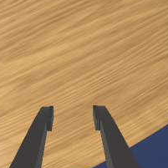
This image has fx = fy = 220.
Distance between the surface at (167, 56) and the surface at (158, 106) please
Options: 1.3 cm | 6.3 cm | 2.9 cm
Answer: 6.3 cm
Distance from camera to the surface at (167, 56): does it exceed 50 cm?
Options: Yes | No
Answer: No
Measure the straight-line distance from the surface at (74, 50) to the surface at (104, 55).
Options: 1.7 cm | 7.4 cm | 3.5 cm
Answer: 3.5 cm
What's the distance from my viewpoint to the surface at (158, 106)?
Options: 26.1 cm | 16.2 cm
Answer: 26.1 cm
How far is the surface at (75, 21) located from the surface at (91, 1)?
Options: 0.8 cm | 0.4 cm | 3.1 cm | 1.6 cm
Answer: 3.1 cm
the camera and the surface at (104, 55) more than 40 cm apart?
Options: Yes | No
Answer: No
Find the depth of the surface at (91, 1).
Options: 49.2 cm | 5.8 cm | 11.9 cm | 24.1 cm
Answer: 24.1 cm
